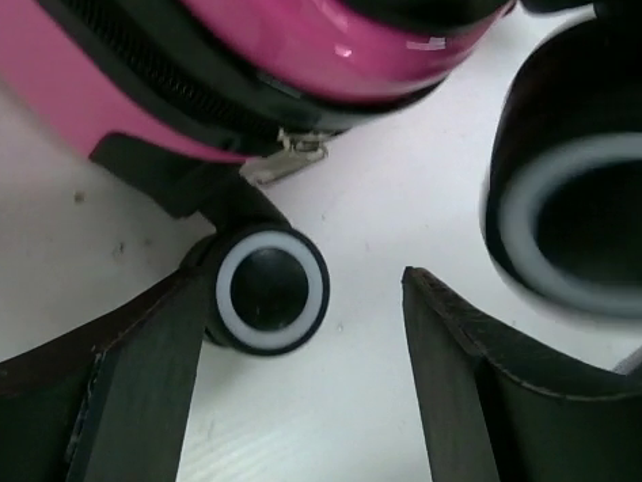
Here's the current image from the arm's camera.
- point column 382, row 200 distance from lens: 315mm
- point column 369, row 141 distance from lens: 317mm
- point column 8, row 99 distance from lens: 211mm
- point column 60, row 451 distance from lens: 69mm
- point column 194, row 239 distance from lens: 246mm
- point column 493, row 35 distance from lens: 406mm
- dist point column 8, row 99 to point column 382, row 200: 195mm
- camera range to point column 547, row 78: 120mm
